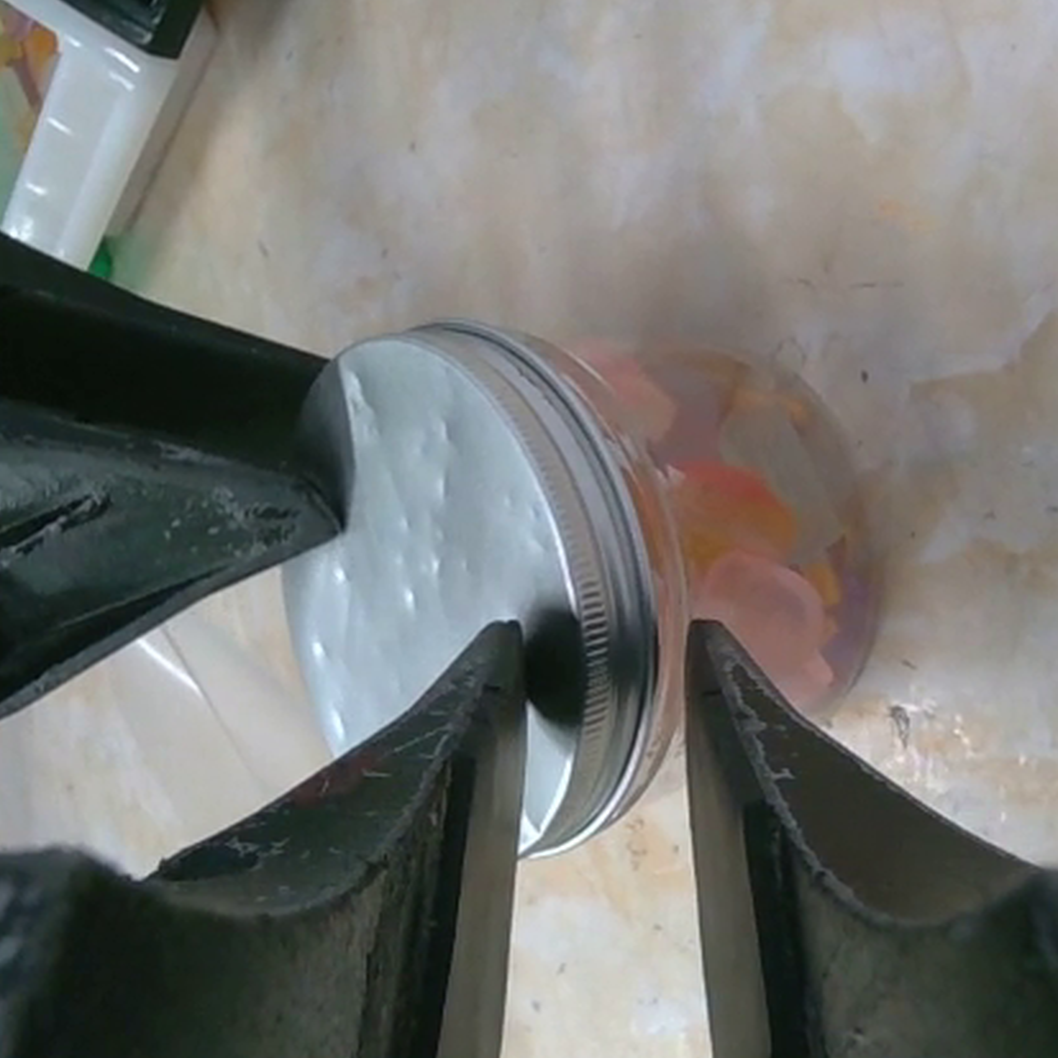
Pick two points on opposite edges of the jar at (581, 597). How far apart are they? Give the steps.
True size ≈ 10.2 cm
Opposite edges: (288, 567), (874, 627)
Apparent size = sqrt((874 - 288)^2 + (627 - 567)^2) = 589 px
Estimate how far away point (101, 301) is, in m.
0.193
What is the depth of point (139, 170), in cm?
36.3
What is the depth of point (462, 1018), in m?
0.086
